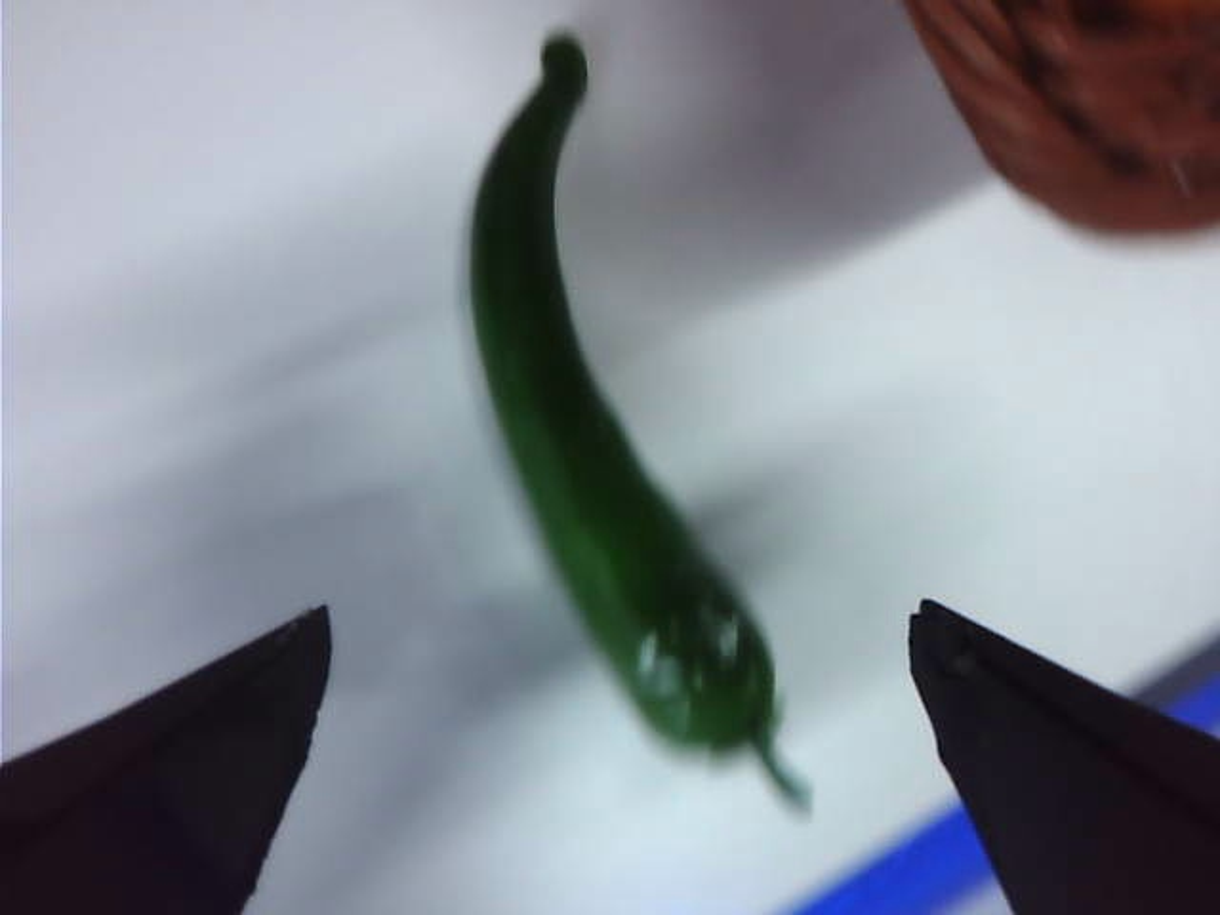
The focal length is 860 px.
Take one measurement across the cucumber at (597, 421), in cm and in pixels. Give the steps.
Physical size ≈ 14.4 cm
Edge pixels: (506, 127), (699, 750)
Size in the image = √((699 − 506)² + (750 − 127)²) = 652 px
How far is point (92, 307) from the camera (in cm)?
20.1
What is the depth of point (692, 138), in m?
0.222
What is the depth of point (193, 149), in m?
0.207
